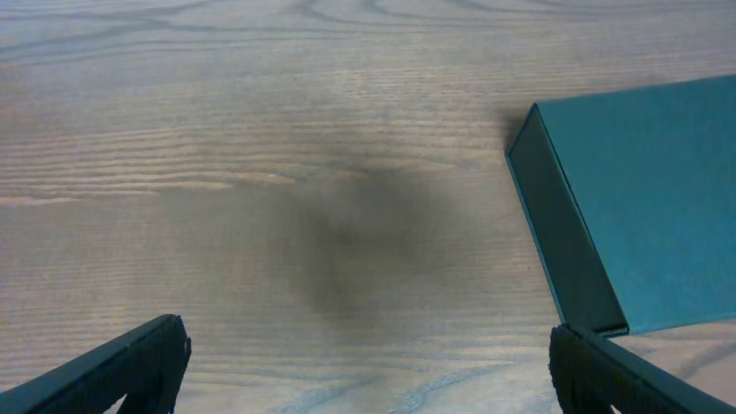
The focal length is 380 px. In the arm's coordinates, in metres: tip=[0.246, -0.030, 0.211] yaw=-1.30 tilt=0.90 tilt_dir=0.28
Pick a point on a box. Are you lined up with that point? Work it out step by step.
Box: pixel (622, 155)
Going straight down, the gripper lands at: (374, 371)
Offset right in the picture ≈ 0.184 m
Offset up in the picture ≈ 0.144 m
Picture right, in the arm's axes = (cos(yaw), sin(yaw)) = (cos(-1.30), sin(-1.30)) = (0.267, -0.964)
Picture up, in the arm's axes = (-sin(yaw), cos(yaw)) = (0.964, 0.267)
Move = offset right · picture right + offset up · picture up = 0.184 · (0.267, -0.964) + 0.144 · (0.964, 0.267) = (0.188, -0.139) m
Target = tip + move = (0.246, -0.030) + (0.188, -0.139) = (0.434, -0.169) m
Length of the move = √(0.188² + (-0.139)²) = 0.234 m
Lined up (within 0.02 m)? 0.234 ≥ 0.02, so no
